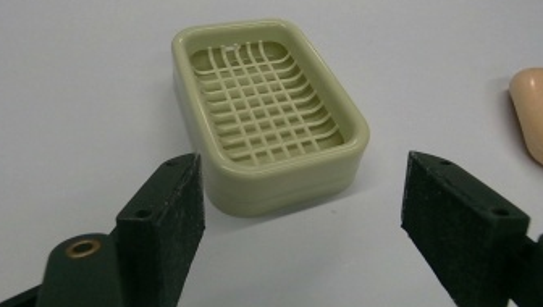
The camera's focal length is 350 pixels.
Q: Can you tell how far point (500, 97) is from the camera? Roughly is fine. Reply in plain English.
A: From the lens, point (500, 97) is about 260 mm away.
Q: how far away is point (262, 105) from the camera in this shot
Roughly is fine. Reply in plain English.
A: Point (262, 105) sits 206 mm from the camera.
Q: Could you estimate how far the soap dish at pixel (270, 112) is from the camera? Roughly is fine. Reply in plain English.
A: From the look of it, the soap dish at pixel (270, 112) is 208 mm from the camera.
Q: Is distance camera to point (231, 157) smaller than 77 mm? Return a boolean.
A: False
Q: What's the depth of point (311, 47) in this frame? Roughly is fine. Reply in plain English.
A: Point (311, 47) sits 222 mm from the camera.
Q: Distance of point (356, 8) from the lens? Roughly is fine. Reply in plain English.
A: Point (356, 8) sits 322 mm from the camera.
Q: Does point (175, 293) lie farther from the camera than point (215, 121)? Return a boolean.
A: False
